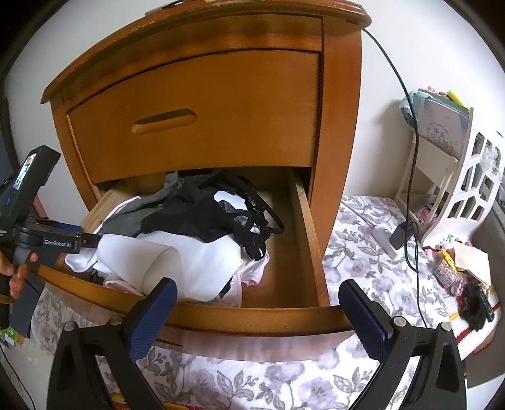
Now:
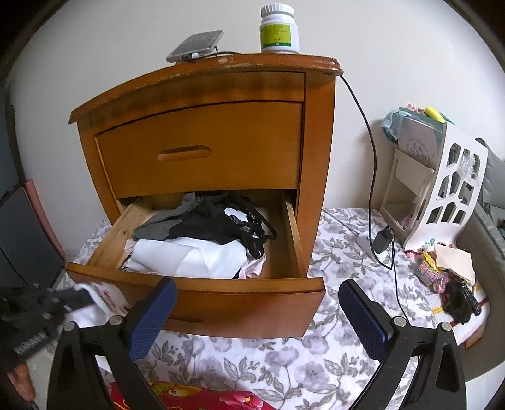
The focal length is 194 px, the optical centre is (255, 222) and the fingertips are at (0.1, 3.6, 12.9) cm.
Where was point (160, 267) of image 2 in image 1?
[126, 273]
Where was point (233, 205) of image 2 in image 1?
[228, 188]
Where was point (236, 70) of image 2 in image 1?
[229, 11]
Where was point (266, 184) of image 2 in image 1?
[269, 159]
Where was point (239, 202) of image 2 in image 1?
[235, 183]
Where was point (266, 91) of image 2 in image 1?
[270, 37]
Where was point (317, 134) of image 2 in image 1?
[340, 93]
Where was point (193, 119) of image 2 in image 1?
[173, 77]
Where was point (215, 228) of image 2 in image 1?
[198, 220]
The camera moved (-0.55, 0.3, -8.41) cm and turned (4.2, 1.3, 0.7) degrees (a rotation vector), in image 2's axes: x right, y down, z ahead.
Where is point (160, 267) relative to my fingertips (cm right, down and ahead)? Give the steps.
In image 1: (126, 273)
Lens distortion: too large to triangulate
Depth ≈ 23.3 cm
Right of the camera ≈ -12.8 cm
Down from the camera ≈ 6.1 cm
Offset = (right, down, depth) − fingertips = (-12.8, 6.1, 23.3) − (0.1, 3.6, 12.9) = (-12.9, 2.5, 10.4) cm
Would closing now pinch that exact spot? no
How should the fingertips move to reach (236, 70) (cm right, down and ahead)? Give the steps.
In image 1: (229, 11)
Lens distortion: too large to triangulate
Depth ≈ 20.0 cm
Right of the camera ≈ -2.5 cm
Down from the camera ≈ -20.3 cm
Offset = (right, down, depth) − fingertips = (-2.5, -20.3, 20.0) − (0.1, 3.6, 12.9) = (-2.6, -23.9, 7.1) cm
Would closing now pinch that exact spot? no
